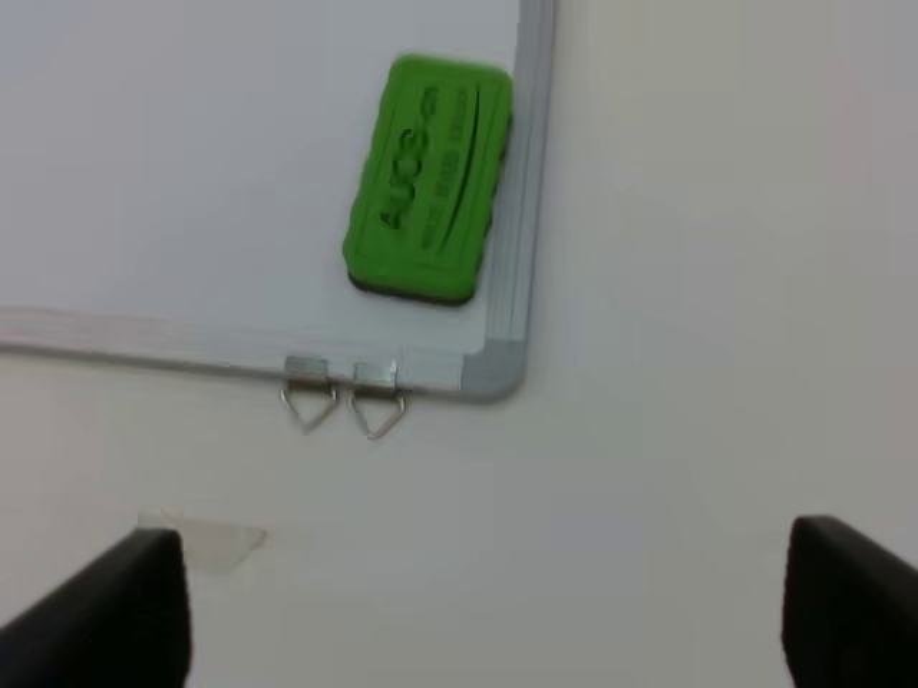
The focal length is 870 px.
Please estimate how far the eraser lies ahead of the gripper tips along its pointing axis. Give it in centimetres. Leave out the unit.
28.4
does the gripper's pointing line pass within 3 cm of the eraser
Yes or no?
Yes
